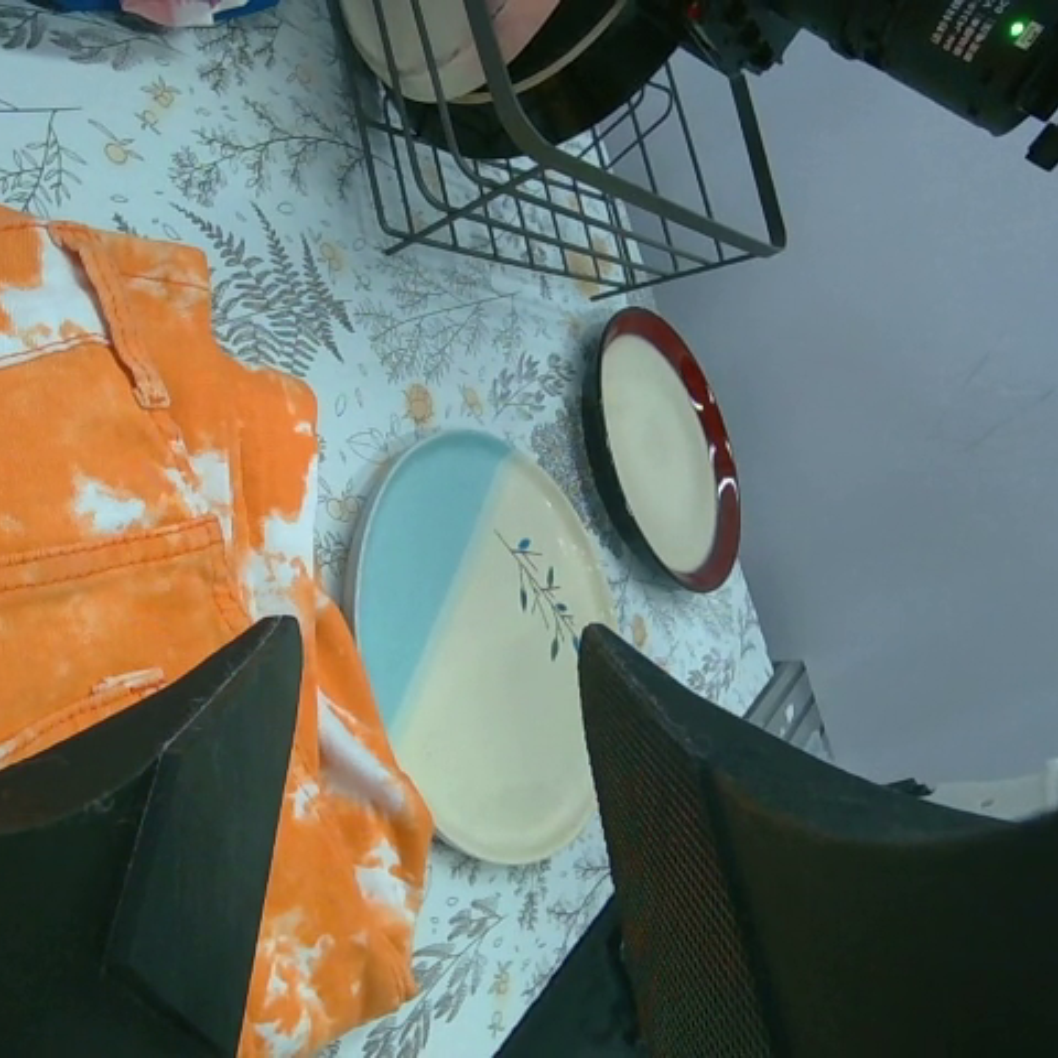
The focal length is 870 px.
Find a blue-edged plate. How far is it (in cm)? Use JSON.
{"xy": [474, 583], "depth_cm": 41.9}
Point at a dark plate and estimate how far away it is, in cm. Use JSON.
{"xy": [631, 320], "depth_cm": 60.4}
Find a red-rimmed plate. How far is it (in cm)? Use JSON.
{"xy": [651, 419], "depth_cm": 62.2}
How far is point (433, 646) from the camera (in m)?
0.39
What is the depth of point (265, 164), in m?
0.38
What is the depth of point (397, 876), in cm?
32.0
